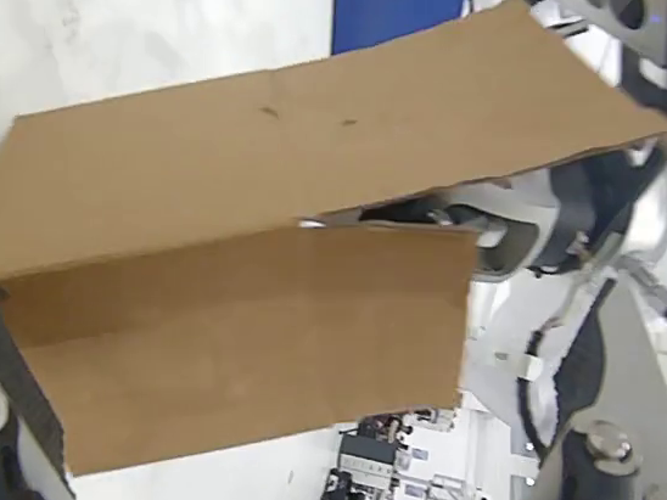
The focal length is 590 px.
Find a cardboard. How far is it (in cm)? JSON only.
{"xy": [173, 308], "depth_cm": 13.8}
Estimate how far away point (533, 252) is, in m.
0.21
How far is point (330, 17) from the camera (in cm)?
57.7
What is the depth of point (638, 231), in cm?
23.6
